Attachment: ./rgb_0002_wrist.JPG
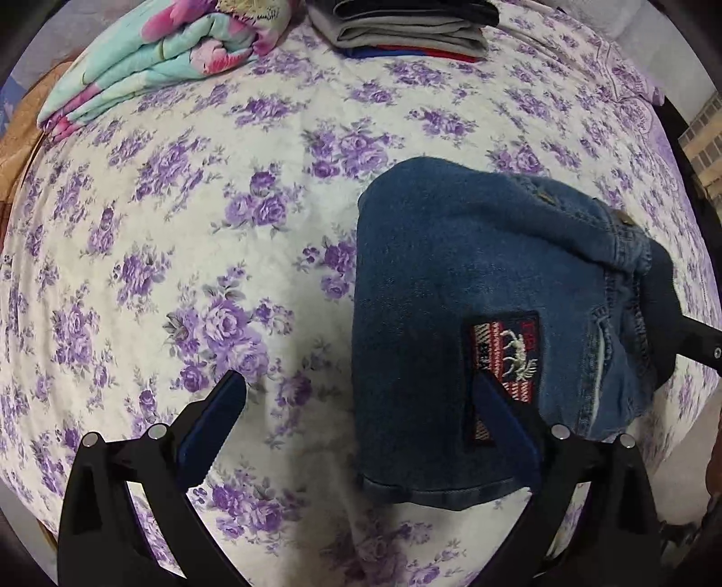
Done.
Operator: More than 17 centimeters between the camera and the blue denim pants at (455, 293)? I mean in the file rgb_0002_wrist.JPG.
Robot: No.
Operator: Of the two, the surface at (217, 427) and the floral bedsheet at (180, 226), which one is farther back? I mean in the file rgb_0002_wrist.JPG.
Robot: The floral bedsheet at (180, 226) lies farther out.
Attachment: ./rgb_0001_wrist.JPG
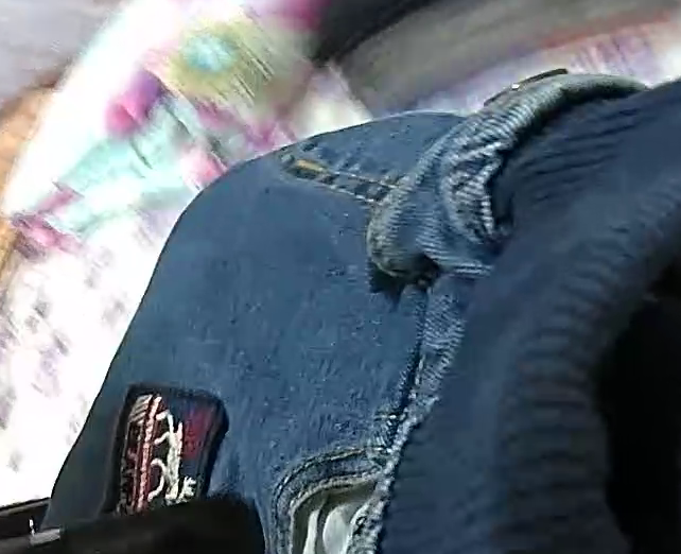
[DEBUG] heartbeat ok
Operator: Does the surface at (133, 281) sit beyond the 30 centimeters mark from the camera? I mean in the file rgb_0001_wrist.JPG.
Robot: Yes.
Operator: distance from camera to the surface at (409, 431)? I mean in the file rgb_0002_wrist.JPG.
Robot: 11.3 centimeters, roughly.
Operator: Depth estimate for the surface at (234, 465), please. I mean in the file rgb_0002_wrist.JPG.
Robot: About 11.8 centimeters from the camera.
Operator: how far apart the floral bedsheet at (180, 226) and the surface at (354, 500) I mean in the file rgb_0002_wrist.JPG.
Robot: ~19.8 centimeters
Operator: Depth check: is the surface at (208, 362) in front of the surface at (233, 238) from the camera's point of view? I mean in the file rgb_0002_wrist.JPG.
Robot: Yes.
